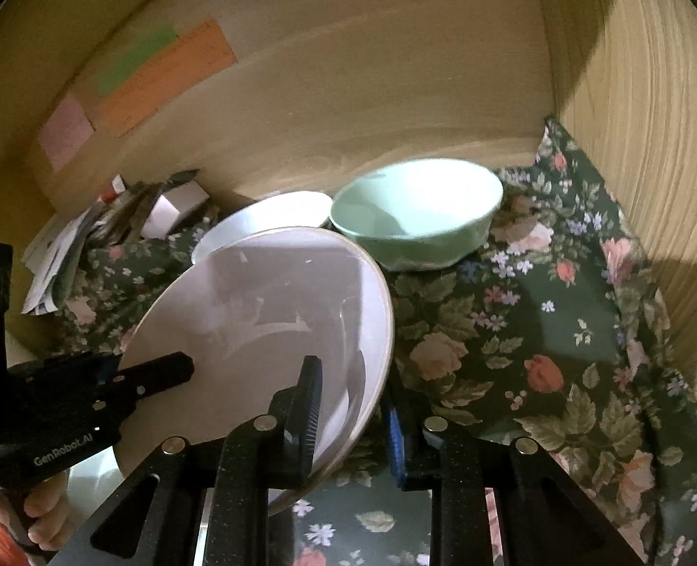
Where along the depth axis is the point at (323, 510), counting from the camera?
0.126 metres
depth from camera for the point at (568, 338)
0.155 metres
The point at (568, 338) to the point at (465, 456), how far?
0.150 metres
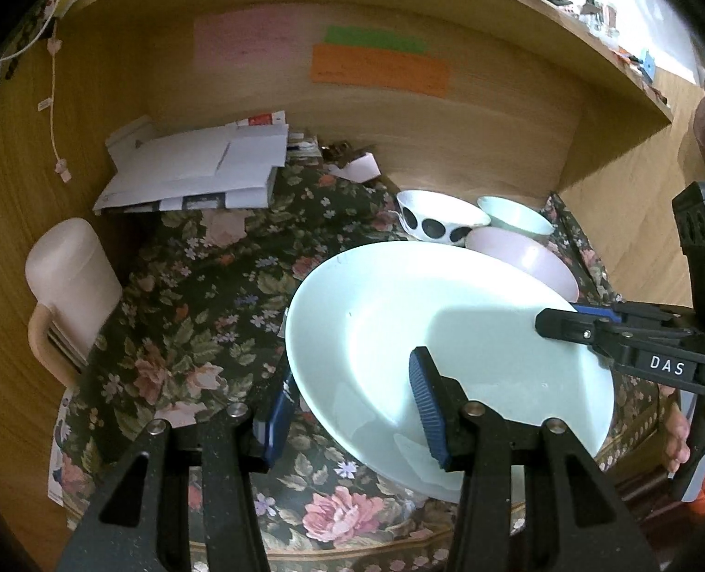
Where along the depth axis is the point at (319, 69), counting from the camera?
0.312 metres
depth from camera for the point at (385, 482)
0.169 metres
The point at (412, 325) to the point at (319, 69), how far?
0.369 metres
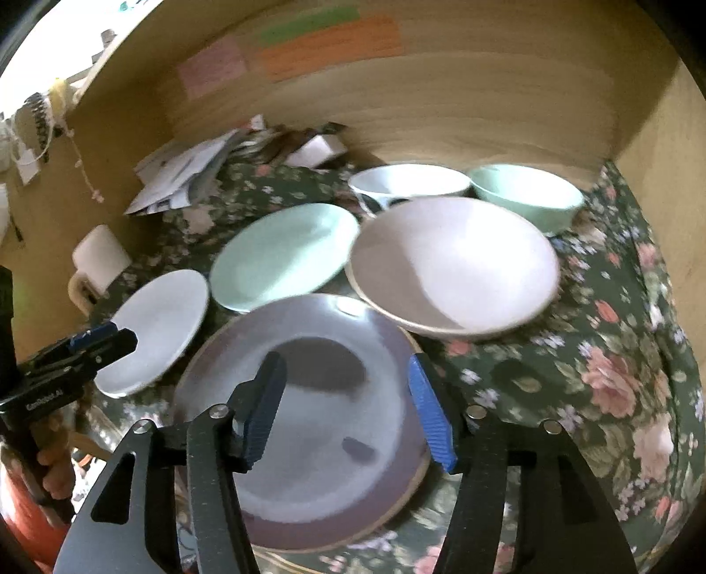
Where along the depth axis is the point at (550, 376), counting from the camera?
0.142 metres
depth from camera for the point at (485, 238)
0.219 metres
The point at (171, 93) to the point at (424, 171), how far?
0.502 metres
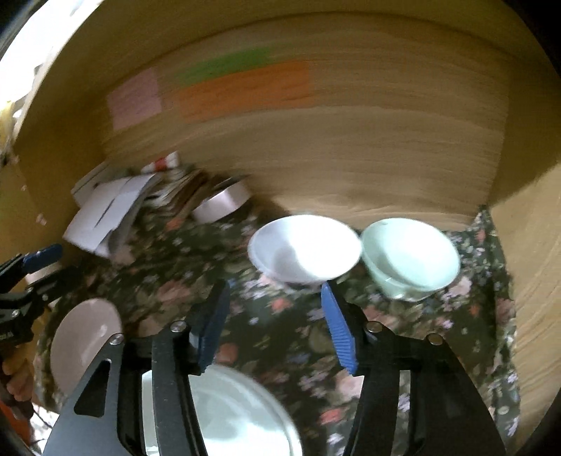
Where along the depth axis is the point at (349, 178), counting from the camera?
0.304 metres
depth from camera for the point at (227, 405)
0.165 metres
The point at (399, 114) to the point at (349, 178), how far?
0.124 metres
